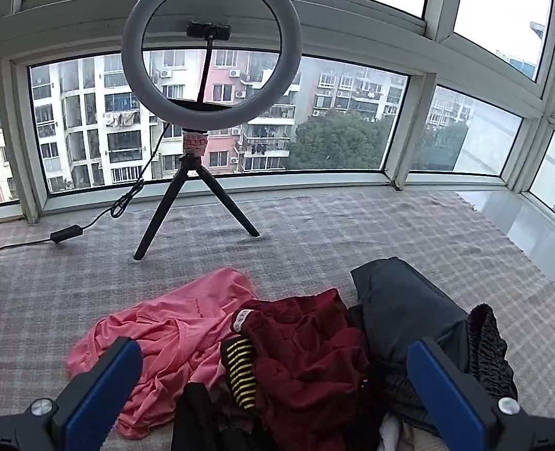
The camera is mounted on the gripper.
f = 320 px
At which pixel can you see a maroon garment, and how far away, in cm? <314, 361>, 30 centimeters
In this picture, how far from the camera is the spot at pixel <519, 190>? about 108 centimeters
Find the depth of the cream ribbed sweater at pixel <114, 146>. There isn't a cream ribbed sweater in this view.
